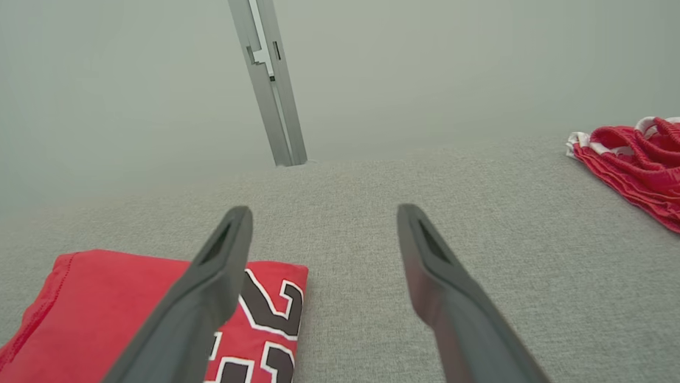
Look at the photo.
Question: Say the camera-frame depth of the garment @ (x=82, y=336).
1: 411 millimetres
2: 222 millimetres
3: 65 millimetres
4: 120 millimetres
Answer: 2: 222 millimetres

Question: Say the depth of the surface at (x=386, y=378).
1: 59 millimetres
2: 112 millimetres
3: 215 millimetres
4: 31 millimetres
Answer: 3: 215 millimetres

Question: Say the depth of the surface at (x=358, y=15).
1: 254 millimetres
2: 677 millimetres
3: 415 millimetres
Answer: 2: 677 millimetres

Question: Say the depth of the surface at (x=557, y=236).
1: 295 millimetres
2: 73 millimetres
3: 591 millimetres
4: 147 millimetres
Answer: 1: 295 millimetres

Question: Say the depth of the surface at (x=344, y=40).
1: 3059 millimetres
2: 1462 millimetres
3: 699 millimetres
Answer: 3: 699 millimetres

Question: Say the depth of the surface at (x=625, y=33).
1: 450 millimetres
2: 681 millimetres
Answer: 2: 681 millimetres

